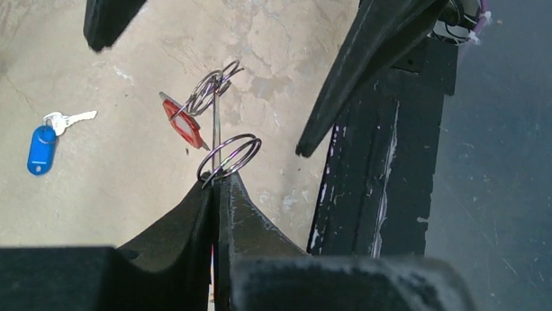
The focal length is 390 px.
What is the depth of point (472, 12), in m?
0.465
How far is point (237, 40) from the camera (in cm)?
43.8
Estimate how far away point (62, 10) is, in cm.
42.7
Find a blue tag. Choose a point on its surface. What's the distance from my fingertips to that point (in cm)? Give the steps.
Where the fingertips would meet: pixel (220, 175), depth ≈ 14.8 cm
Blue tag: pixel (43, 137), depth ≈ 37.8 cm
Ahead = object depth - fingertip depth = 37.8 - 14.8 = 23.0 cm
Right of the fingertips ≈ -18.7 cm
Down from the fingertips ≈ 0.1 cm
Distance = √(ahead² + right² + down²) = √(23.0² + (-18.7)² + 0.1²) = 29.6 cm
